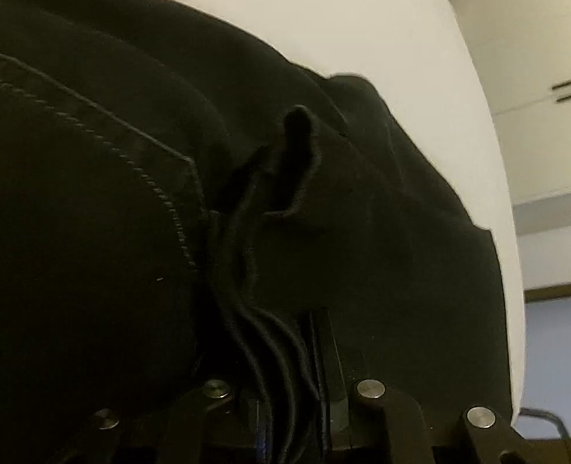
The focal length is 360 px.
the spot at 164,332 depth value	0.100 m
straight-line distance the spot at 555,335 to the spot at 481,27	1.884 m
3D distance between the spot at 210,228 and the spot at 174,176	0.020 m
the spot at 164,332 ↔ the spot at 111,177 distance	0.047 m
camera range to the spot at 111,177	0.093 m
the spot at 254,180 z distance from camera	0.124 m
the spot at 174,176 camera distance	0.105 m
